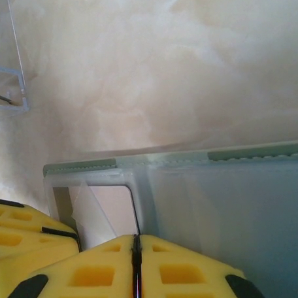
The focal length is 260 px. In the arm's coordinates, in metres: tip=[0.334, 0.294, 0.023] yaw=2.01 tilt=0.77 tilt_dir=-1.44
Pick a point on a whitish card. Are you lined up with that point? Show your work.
Whitish card: pixel (105, 214)
Spot straight below the gripper: (157, 234)
Offset right in the image ~ -0.022 m
Offset up in the image ~ 0.003 m
Image right, in the arm's axes = (cos(yaw), sin(yaw)) = (cos(2.01), sin(2.01)) = (-0.425, 0.905)
Image up, in the arm's axes = (-sin(yaw), cos(yaw)) = (-0.905, -0.425)
Move = offset right * image right + offset up * image up = -0.022 * (-0.425, 0.905) + 0.003 * (-0.905, -0.425) = (0.007, -0.021) m
New position = tip + move = (0.334, 0.294) + (0.007, -0.021) = (0.341, 0.273) m
Distance to move = sqrt(0.007**2 + (-0.021)**2) = 0.022 m
Lined up (within 0.02 m)? 0.022 >= 0.02, so no
